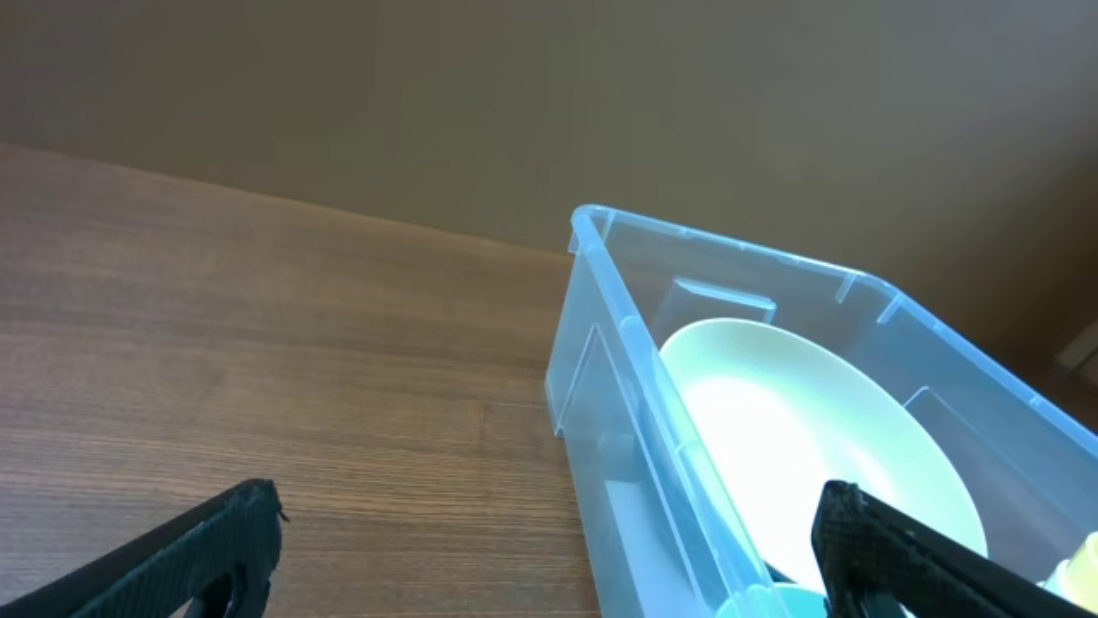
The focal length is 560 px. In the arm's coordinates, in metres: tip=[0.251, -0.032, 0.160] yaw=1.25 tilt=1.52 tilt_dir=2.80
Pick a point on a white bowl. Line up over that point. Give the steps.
White bowl: pixel (807, 428)
Spot straight below the gripper: below the image
Offset right in the image: about 0.222 m
Offset up in the image: about 0.227 m
Image right, in the arm's axes = (cos(yaw), sin(yaw)) = (cos(1.25), sin(1.25)) = (0.315, 0.949)
Image up, in the arm's axes = (-sin(yaw), cos(yaw)) = (-0.949, 0.315)
Move = offset right * image right + offset up * image up = 0.222 * (0.315, 0.949) + 0.227 * (-0.949, 0.315) = (-0.145, 0.282) m
Target = tip + move = (0.251, -0.032) + (-0.145, 0.282) = (0.106, 0.250) m
Distance to move = sqrt((-0.145)^2 + 0.282^2) = 0.317 m
Lined up before moving (within 0.02 m)? 0.317 >= 0.02, so no
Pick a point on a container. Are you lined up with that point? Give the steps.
Container: pixel (721, 282)
Spot straight below the gripper: below the image
Offset right in the image: about 0.158 m
Offset up in the image: about 0.314 m
Image right, in the arm's axes = (cos(yaw), sin(yaw)) = (cos(1.25), sin(1.25)) = (0.315, 0.949)
Image up, in the arm's axes = (-sin(yaw), cos(yaw)) = (-0.949, 0.315)
Move = offset right * image right + offset up * image up = 0.158 * (0.315, 0.949) + 0.314 * (-0.949, 0.315) = (-0.248, 0.249) m
Target = tip + move = (0.251, -0.032) + (-0.248, 0.249) = (0.003, 0.217) m
Distance to move = sqrt((-0.248)^2 + 0.249^2) = 0.351 m
Lined up (within 0.02 m)? 0.351 >= 0.02, so no
